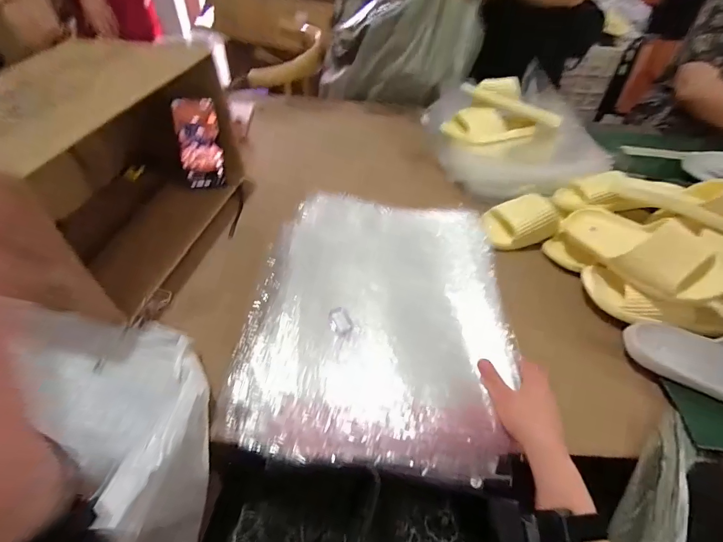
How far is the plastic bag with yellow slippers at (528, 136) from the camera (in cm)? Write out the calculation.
Edge pixels: (440, 166), (575, 111)
Actual size ≈ 33.8 cm
Apparent size = √((575 − 440)² + (166 − 111)²) = 146 px
Focal length ≈ 380 px
Distance = focal length × actual size ÷ apparent size = 380 × 33.8 ÷ 146 = 88.0 cm
